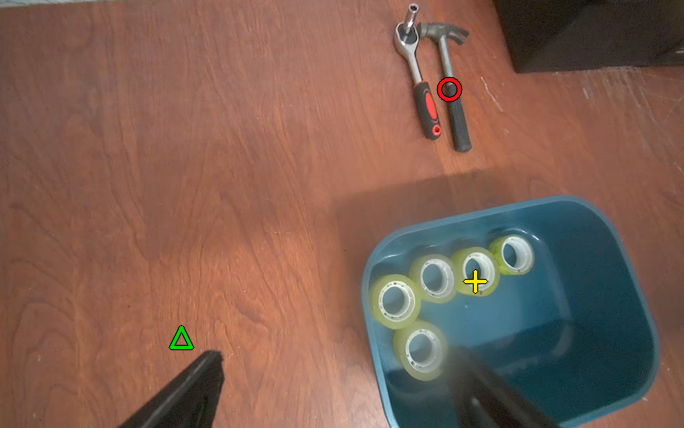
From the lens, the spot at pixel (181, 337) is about 230 mm away.
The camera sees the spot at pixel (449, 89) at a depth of 304 mm.
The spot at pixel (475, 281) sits 265 mm from the camera.
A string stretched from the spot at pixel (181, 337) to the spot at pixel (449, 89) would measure 398 mm.
